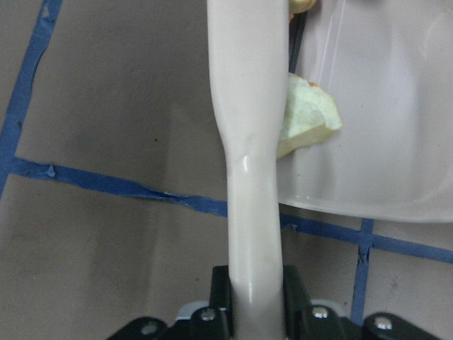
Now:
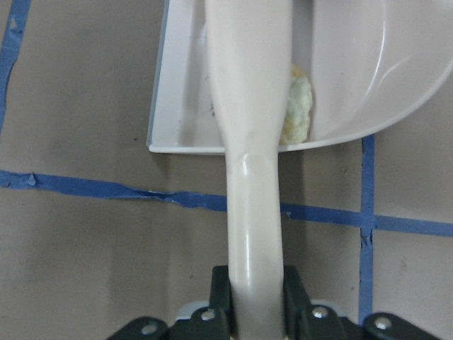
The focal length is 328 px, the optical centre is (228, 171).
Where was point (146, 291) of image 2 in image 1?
[153, 289]
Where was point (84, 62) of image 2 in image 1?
[112, 58]
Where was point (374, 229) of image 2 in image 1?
[371, 248]
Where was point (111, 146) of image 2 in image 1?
[131, 144]
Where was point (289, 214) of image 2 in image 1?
[295, 226]
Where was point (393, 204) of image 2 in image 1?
[390, 226]
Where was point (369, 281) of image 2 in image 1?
[361, 297]
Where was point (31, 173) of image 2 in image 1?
[51, 164]
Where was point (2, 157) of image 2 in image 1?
[23, 145]
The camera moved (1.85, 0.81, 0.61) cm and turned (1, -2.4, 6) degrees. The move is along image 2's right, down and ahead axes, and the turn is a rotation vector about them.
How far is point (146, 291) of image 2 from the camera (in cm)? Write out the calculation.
Same point in image 1: (153, 289)
Lens distortion: small
With the camera's turn undone = (153, 289) rotated by (-1, 2.4, -6) degrees = (180, 301)
Shift in x = 180 − 146 = 34 px
Pixels from centre = 180 − 228 = -48 px
Depth = (focal length × move right − pixels from centre × move ahead) / shift = (328 × 1.85 − (-48) × 0.61) / 34 = (606.8 − (-29.28)) / 34 = 636.08 / 34 = 18.7 cm
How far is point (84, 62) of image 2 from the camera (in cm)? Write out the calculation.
Same point in image 1: (112, 58)
Lens distortion: small
With the camera's turn undone = (112, 58) rotated by (-1, 2.4, -6) degrees = (117, 78)
Shift in x = 117 − 84 = 33 px
Pixels from centre = 117 − 228 = -111 px
Depth = (focal length × move right − pixels from centre × move ahead) / shift = (328 × 1.85 − (-111) × 0.61) / 33 = (606.8 − (-67.71)) / 33 = 674.51 / 33 = 20.4 cm
